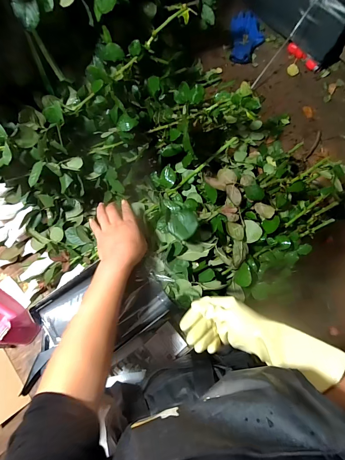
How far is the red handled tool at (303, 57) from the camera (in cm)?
86.4
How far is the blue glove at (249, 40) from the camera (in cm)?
88.7
